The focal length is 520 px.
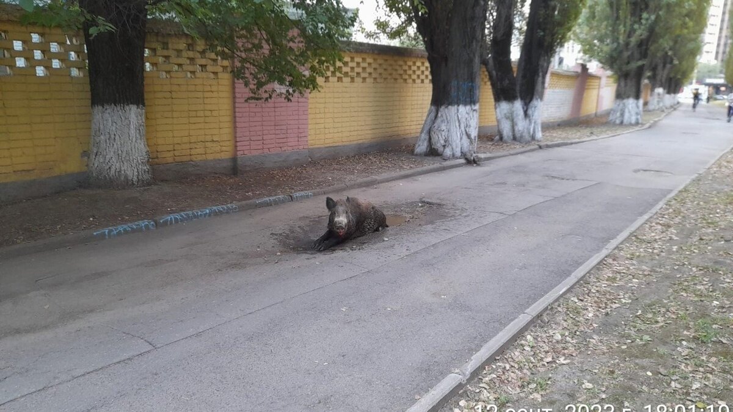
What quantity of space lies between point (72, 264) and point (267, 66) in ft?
15.2

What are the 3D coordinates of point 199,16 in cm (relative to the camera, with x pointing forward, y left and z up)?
(729, 233, 265)

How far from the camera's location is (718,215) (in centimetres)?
857

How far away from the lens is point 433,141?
13.8 metres

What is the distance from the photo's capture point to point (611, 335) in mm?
4504

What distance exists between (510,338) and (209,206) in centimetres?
548

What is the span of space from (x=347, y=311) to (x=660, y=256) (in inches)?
170

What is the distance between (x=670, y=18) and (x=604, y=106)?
11.6 metres

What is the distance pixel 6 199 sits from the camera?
294 inches

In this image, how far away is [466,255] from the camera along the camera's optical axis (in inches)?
254

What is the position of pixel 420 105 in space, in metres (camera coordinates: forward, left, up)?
(16.03, -1.66, 3.08)

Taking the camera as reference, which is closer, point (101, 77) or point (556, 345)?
point (556, 345)

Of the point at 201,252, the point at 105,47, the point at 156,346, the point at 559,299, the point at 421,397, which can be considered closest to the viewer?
the point at 421,397

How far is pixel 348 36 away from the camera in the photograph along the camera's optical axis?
10859 millimetres

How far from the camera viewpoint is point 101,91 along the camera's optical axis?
26.0 feet

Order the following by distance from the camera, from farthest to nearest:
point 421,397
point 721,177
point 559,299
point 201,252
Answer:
point 721,177, point 201,252, point 559,299, point 421,397

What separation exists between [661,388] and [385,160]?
9837mm

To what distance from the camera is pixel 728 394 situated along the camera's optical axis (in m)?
3.53

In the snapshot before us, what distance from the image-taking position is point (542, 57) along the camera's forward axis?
57.0 ft

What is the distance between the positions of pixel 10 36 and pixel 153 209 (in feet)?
10.3

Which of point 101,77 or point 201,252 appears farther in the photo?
point 101,77

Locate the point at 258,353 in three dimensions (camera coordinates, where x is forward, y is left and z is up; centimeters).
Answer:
(398, 82, -113)

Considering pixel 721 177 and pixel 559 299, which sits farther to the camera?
pixel 721 177
